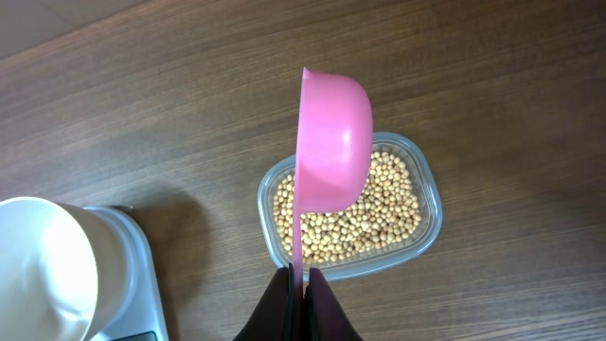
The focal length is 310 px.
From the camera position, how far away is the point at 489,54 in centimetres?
34.4

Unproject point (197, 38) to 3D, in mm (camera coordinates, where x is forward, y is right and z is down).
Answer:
(408, -137, -176)

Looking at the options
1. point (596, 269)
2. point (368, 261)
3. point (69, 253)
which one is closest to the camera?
point (368, 261)

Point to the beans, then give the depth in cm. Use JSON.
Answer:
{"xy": [379, 204], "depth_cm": 29.8}

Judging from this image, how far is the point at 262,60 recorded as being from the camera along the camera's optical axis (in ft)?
1.274

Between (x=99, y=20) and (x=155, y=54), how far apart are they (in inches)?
4.37

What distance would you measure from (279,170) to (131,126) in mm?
243

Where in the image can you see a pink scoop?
(330,133)

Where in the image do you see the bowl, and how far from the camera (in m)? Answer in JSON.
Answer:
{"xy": [38, 270], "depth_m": 0.351}

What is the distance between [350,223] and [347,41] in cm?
22.3

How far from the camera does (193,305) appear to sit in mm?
363

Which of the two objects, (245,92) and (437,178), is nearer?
(437,178)

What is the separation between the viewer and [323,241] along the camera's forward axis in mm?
293

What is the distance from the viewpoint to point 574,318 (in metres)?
0.300

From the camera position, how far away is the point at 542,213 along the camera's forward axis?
1.035 feet

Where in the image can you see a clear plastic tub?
[423, 232]

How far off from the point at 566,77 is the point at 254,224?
0.381 metres

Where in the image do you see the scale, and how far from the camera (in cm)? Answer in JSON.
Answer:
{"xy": [128, 275], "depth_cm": 33.3}

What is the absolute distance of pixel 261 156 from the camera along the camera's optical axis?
37.2 cm

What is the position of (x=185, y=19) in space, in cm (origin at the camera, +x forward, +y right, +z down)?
(41.5, -15.6, -20.5)

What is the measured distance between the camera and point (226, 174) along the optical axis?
0.377 meters

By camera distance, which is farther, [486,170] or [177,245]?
[177,245]
